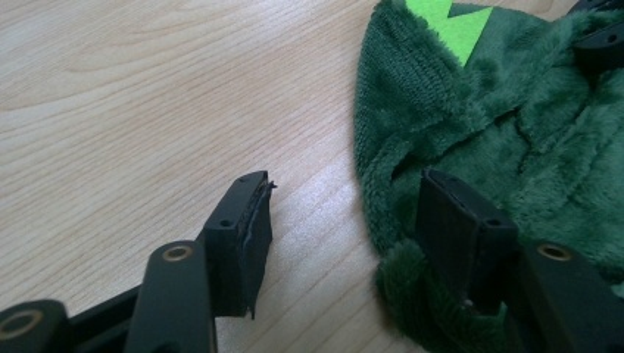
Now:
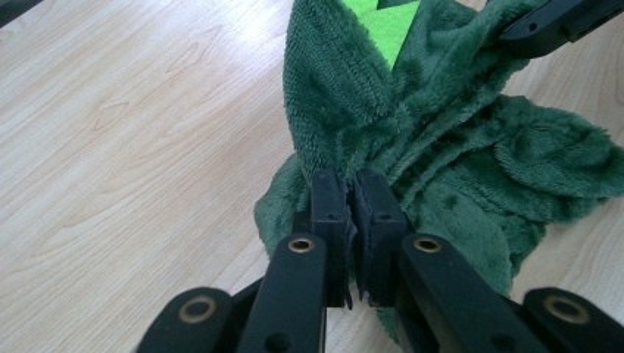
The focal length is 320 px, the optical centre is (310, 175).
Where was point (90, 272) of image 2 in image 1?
[27, 188]
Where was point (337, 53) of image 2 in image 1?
moved
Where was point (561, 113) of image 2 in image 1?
out of view
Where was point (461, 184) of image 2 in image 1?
moved
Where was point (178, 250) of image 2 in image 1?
[178, 182]
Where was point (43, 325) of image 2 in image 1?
out of view
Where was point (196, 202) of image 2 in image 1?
[216, 115]
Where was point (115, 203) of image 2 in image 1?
[86, 91]
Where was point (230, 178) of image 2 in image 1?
[273, 91]
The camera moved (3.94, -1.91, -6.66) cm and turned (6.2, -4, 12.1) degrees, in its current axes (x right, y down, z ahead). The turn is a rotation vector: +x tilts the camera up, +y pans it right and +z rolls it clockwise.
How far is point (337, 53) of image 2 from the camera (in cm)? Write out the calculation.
Same point in image 1: it moved, so can't triangulate
Depth ≈ 9.5 cm
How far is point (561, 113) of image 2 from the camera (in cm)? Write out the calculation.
Same point in image 1: out of view, so can't triangulate
Depth ≈ 16.1 cm
